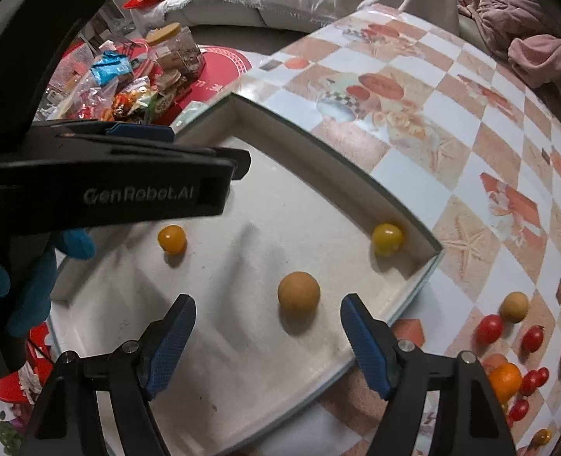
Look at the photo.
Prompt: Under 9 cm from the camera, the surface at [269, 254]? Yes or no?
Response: No

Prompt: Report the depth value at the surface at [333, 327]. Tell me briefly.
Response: About 14.1 cm from the camera.

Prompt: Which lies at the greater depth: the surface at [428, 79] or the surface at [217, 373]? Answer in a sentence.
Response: The surface at [428, 79] is further away.

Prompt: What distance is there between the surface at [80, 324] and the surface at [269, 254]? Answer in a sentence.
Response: That's roughly 21.0 cm.

